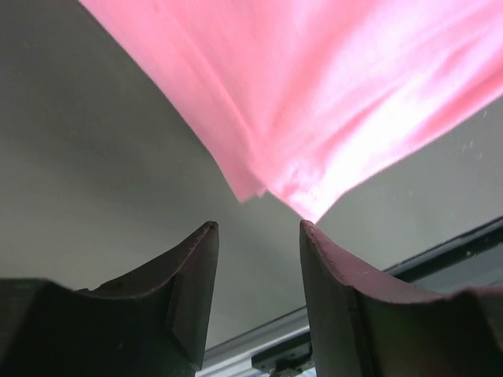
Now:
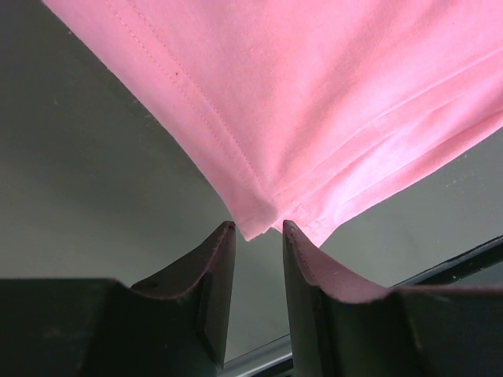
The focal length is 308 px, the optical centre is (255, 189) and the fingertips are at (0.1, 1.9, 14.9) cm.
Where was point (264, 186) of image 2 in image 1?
[258, 141]
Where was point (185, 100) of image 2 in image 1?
[167, 38]
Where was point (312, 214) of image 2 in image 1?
[314, 177]
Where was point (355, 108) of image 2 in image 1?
[359, 48]
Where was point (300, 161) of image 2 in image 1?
[297, 111]
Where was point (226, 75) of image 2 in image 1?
[212, 8]
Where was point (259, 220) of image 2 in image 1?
[254, 180]
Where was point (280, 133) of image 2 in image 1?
[274, 78]
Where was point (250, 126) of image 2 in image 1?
[240, 69]
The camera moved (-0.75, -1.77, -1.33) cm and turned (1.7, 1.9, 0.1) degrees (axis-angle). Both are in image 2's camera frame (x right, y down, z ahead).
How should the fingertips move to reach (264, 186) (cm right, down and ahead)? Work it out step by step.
Same point in image 1: (258, 141)
Lens distortion: small
Without the rotation = (258, 141) rotated by (-1.7, -1.9, -0.1) degrees = (248, 150)
Shift in y = 150 − 186 = -36 px
Pixels from centre = 150 − 189 = -39 px
Depth = (focal length × move down − pixels from centre × move ahead) ÷ shift = (308 × (-1.77) − (-39) × (-1.33)) ÷ (-36) = (-545.16 − 51.87) ÷ (-36) = -597.03 ÷ (-36) = 16.6 cm
Right of the camera = (x − centre x) × depth ÷ focal length = (264 − 255) × 16.6 ÷ 308 = 0.5 cm
Down from the camera = (y − centre y) × depth ÷ focal length = (186 − 189) × 16.6 ÷ 308 = -0.2 cm
From the fingertips = (right, down, depth) − fingertips = (0.5, -0.2, 16.6) − (0.1, 1.9, 14.9) = (0.4, -2.1, 1.7) cm
Between the fingers? no
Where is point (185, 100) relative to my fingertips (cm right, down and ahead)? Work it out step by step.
Same point in image 1: (167, 38)
Lens distortion: small
Without the rotation = (167, 38) rotated by (-1.7, -1.9, -0.1) degrees = (157, 48)
Shift in y = 48 − 100 = -52 px
Pixels from centre = 48 − 189 = -141 px
Depth = (focal length × move down − pixels from centre × move ahead) ÷ shift = (308 × (-1.77) − (-141) × (-1.33)) ÷ (-52) = (-545.16 − 187.53) ÷ (-52) = -732.69 ÷ (-52) = 14.1 cm
Right of the camera = (x − centre x) × depth ÷ focal length = (185 − 255) × 14.1 ÷ 308 = -3.2 cm
Down from the camera = (y − centre y) × depth ÷ focal length = (100 − 189) × 14.1 ÷ 308 = -4.1 cm
From the fingertips = (right, down, depth) − fingertips = (-3.2, -4.1, 14.1) − (0.1, 1.9, 14.9) = (-3.3, -6.0, -0.8) cm
Between the fingers? no
